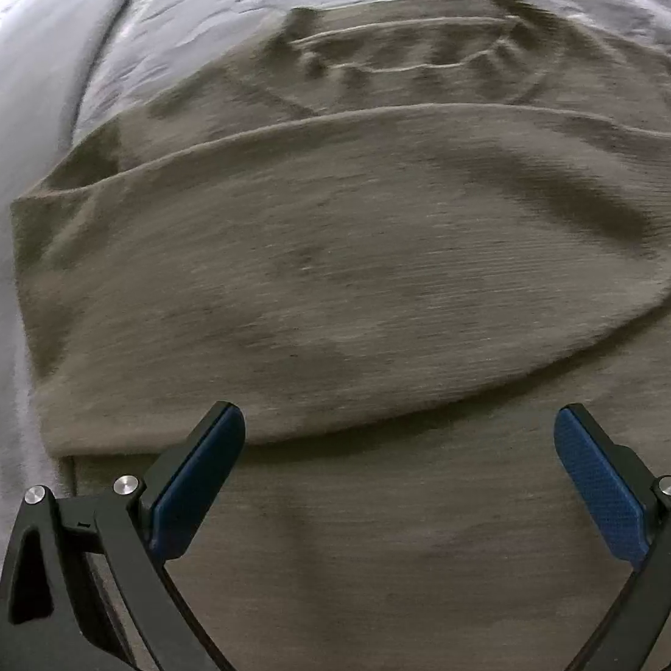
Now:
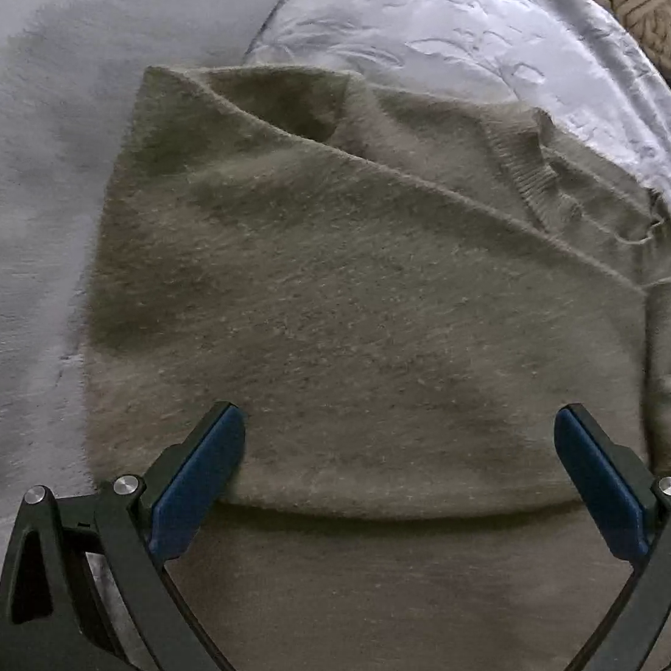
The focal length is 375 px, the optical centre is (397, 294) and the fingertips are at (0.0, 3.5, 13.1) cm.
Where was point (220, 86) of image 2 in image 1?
[53, 182]
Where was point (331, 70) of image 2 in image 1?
[113, 118]
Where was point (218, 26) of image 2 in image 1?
[46, 140]
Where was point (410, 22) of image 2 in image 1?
[179, 24]
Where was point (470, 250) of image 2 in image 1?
[223, 183]
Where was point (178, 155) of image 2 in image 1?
[38, 244]
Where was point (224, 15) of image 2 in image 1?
[46, 129]
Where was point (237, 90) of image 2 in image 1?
[65, 176]
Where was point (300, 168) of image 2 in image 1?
[96, 205]
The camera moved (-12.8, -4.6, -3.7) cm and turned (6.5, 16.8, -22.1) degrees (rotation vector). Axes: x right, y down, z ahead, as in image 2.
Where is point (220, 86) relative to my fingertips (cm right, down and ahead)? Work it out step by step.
In image 1: (53, 182)
Lens distortion: too large to triangulate
Estimated depth ≈ 13.6 cm
Right of the camera ≈ -8.0 cm
Down from the camera ≈ -9.4 cm
Offset = (right, down, depth) − fingertips = (-8.0, -9.4, 13.6) − (0.0, 3.5, 13.1) = (-8.0, -12.9, 0.5) cm
Is that point where the fingertips would close? no
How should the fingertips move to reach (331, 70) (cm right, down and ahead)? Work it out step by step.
In image 1: (113, 118)
Lens distortion: too large to triangulate
Estimated depth ≈ 15.9 cm
Right of the camera ≈ -3.3 cm
Down from the camera ≈ -11.0 cm
Offset = (right, down, depth) − fingertips = (-3.3, -11.0, 15.9) − (0.0, 3.5, 13.1) = (-3.3, -14.5, 2.8) cm
Is that point where the fingertips would close? no
